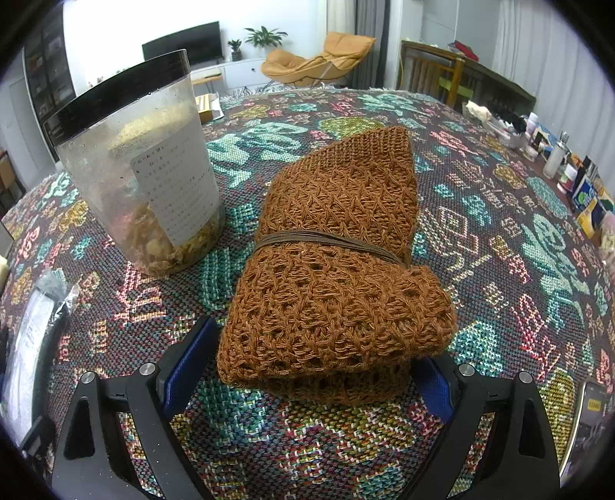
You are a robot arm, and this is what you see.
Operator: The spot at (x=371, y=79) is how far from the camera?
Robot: 1.763 metres.
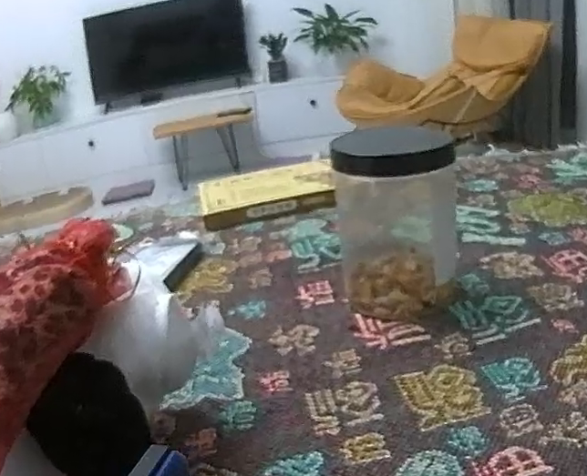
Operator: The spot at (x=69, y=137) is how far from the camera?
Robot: 2.865 metres.
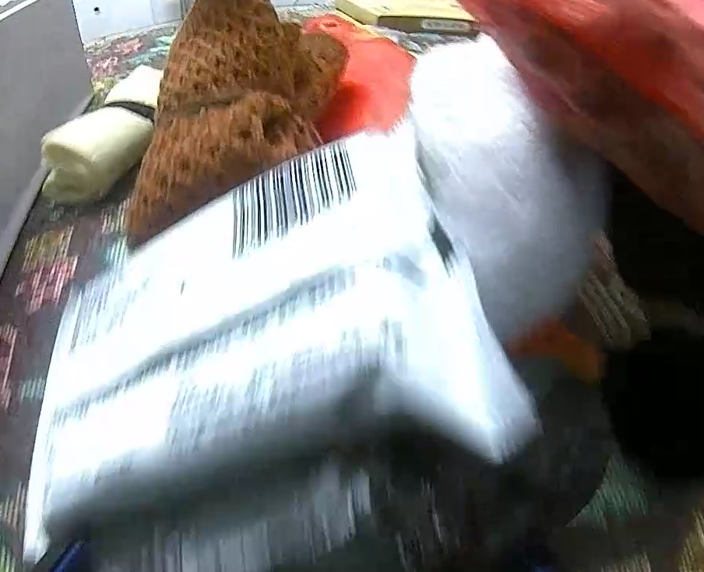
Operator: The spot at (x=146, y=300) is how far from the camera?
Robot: 0.110 metres.
